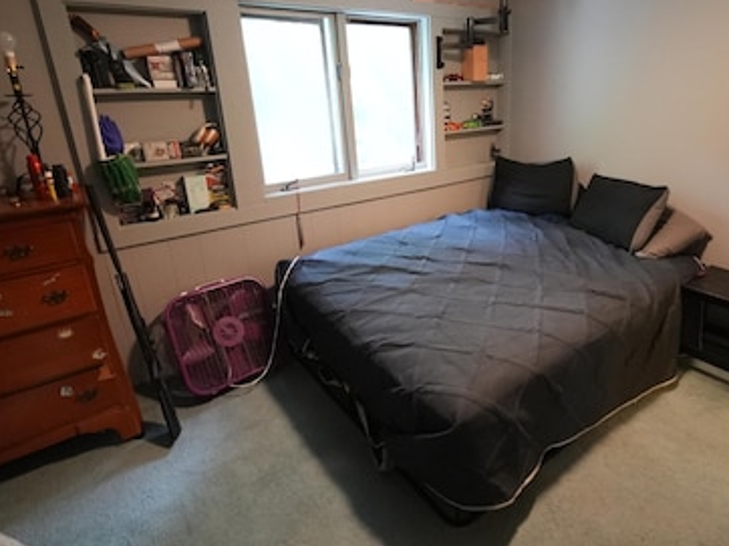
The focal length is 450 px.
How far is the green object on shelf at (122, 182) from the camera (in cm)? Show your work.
Edges: (112, 155), (131, 204)
True size: about 25.2 cm
Size in the image = sqrt((131 - 112)^2 + (204 - 155)^2) = 53 px
Distance = focal length * true size / size in the image = 450 * 25.2 / 53 = 214.0 cm
